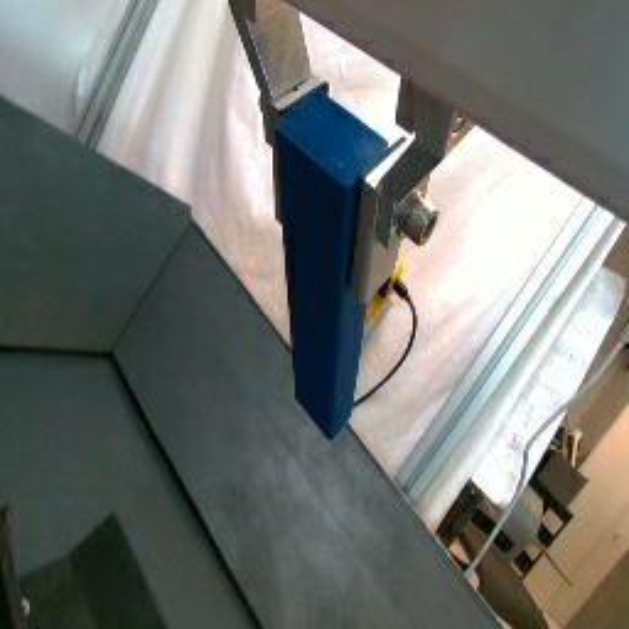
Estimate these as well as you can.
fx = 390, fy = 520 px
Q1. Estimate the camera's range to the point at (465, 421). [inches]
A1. 20.5 in

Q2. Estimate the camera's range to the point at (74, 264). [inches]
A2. 19.1 in

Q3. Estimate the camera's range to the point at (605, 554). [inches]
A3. 130.8 in

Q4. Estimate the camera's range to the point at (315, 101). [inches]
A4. 5.1 in

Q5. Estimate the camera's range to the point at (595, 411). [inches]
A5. 146.9 in

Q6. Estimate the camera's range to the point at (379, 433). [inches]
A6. 23.6 in

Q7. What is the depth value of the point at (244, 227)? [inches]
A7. 28.1 in

